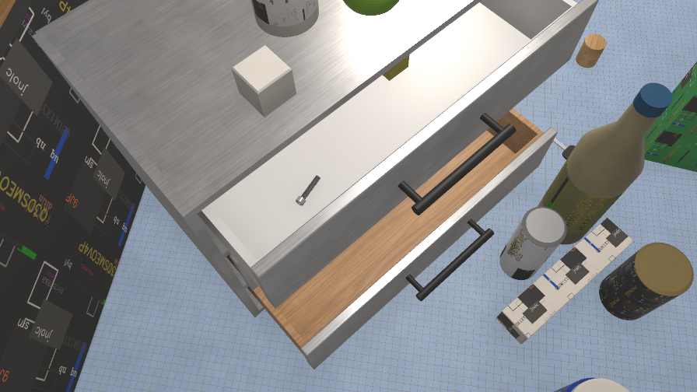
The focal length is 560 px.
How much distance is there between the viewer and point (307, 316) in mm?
751

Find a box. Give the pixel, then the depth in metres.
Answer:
(564, 281), 0.737 metres

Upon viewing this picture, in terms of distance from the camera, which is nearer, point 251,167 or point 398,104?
point 251,167

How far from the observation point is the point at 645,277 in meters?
0.650

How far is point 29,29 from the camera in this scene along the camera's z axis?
64.5 centimetres

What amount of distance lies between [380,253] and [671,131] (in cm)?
44.0

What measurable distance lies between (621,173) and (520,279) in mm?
215

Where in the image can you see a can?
(533,243)

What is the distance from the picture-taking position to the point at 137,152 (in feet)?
1.625

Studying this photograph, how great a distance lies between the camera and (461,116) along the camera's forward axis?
528 millimetres

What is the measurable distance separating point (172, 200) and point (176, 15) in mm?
209

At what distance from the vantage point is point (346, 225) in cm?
51.5

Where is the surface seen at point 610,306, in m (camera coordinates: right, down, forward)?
(0.345, 0.146, 0.740)

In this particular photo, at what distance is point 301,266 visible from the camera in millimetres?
506

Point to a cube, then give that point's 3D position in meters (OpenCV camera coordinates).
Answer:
(264,80), at (-0.071, -0.099, 0.480)

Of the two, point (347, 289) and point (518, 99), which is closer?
point (518, 99)

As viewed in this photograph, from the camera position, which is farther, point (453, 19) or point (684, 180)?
point (684, 180)

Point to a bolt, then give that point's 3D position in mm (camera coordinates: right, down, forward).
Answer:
[307, 191], at (-42, -4, 584)

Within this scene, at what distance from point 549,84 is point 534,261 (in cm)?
35.7

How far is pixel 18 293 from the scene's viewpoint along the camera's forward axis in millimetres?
681

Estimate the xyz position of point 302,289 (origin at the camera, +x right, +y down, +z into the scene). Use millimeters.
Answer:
(-62, 128, 768)
